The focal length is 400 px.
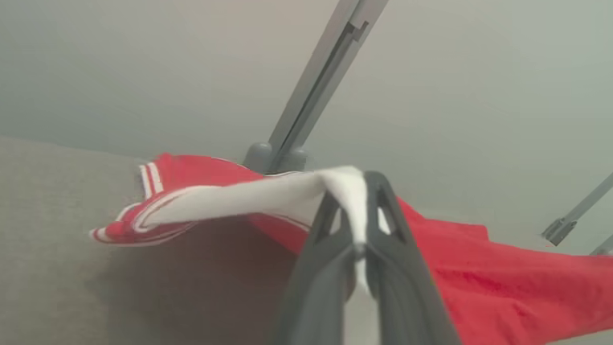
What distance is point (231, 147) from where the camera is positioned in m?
0.647

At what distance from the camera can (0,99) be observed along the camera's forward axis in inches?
19.42

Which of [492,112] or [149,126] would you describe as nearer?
[149,126]

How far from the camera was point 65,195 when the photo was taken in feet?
1.001

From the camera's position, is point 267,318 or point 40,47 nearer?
point 267,318

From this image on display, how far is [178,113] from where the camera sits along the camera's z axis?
57.7 centimetres

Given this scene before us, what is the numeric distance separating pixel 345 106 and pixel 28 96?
0.421 meters

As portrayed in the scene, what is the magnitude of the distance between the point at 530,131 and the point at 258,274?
0.741 m

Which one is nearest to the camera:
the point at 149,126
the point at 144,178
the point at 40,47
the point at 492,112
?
the point at 144,178

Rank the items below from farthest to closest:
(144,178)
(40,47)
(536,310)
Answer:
(40,47), (144,178), (536,310)

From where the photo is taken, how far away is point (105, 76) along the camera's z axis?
508mm

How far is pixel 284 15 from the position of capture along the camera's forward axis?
1.674 ft

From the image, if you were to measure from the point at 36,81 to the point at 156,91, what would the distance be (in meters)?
0.128

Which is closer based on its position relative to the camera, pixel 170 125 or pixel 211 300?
pixel 211 300

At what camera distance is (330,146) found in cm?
70.5

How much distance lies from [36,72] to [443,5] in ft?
1.776

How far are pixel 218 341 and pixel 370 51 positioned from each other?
0.462 meters

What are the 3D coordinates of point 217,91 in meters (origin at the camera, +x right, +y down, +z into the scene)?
(-0.124, -0.114, 0.566)

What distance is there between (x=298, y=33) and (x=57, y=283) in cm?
40.3

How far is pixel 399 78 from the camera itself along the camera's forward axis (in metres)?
0.636

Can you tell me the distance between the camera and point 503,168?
872 millimetres

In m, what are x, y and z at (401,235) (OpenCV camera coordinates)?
(0.020, 0.013, 0.081)

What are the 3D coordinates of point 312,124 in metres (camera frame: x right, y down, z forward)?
(0.009, -0.080, 0.658)
